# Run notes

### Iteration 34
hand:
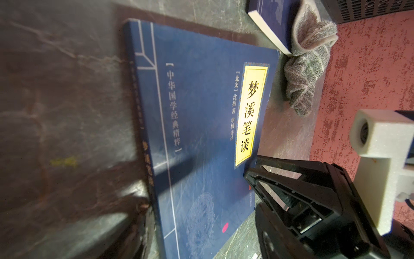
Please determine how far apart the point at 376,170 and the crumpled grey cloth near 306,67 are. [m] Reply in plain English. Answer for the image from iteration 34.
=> About 0.147 meters apart.
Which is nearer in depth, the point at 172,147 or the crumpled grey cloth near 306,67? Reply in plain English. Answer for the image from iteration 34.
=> The point at 172,147 is in front.

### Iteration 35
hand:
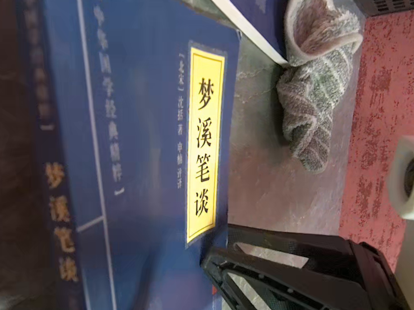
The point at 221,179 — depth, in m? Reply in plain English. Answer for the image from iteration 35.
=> The point at 221,179 sits about 0.173 meters away.
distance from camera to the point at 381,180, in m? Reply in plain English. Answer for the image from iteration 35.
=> Maybe 0.620 meters.
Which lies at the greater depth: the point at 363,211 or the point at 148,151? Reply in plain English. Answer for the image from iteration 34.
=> The farther one is the point at 363,211.
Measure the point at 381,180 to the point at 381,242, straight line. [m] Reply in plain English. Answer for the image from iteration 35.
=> roughly 0.125 meters
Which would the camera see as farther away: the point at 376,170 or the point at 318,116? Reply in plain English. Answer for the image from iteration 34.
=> The point at 318,116 is farther.
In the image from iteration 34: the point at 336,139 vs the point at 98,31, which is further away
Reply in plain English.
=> That would be the point at 336,139.
